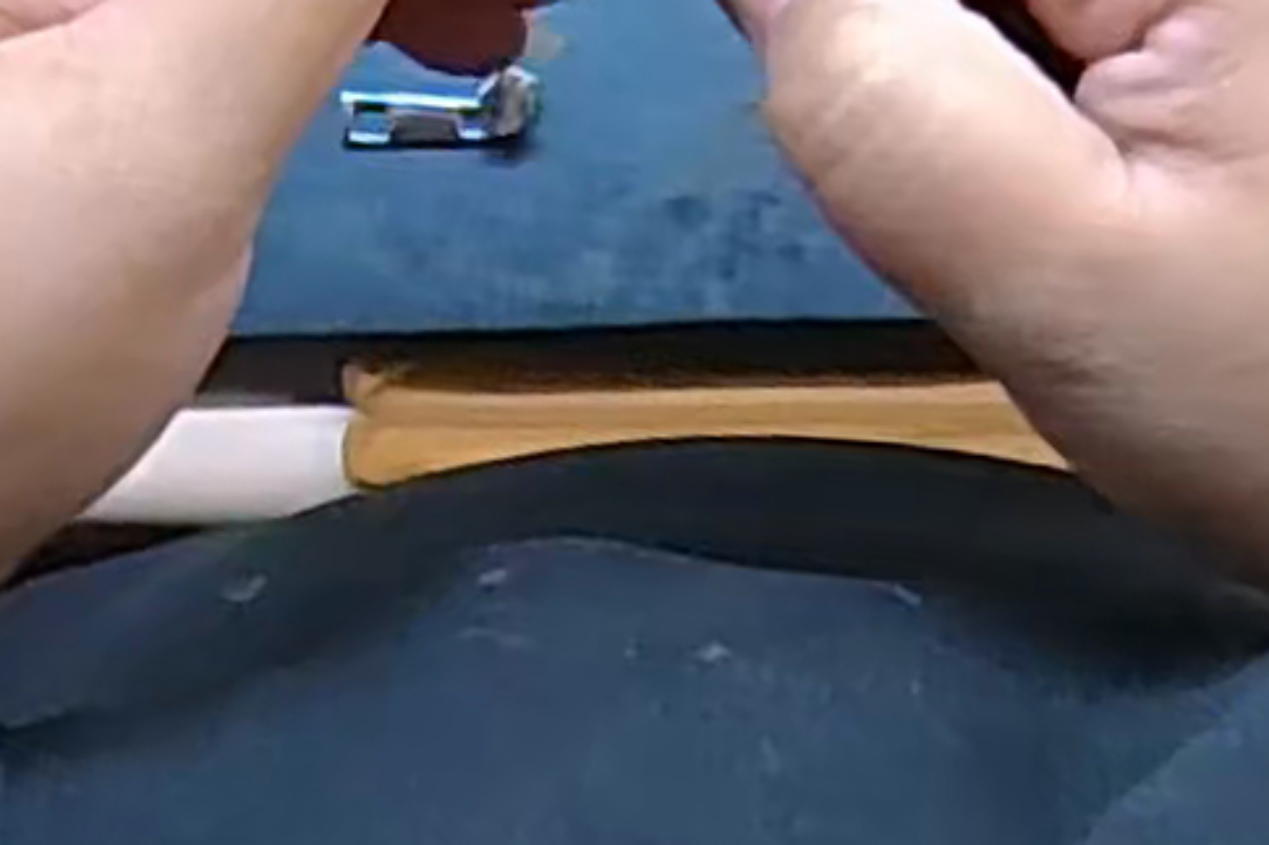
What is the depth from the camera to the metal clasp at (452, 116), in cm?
37.8
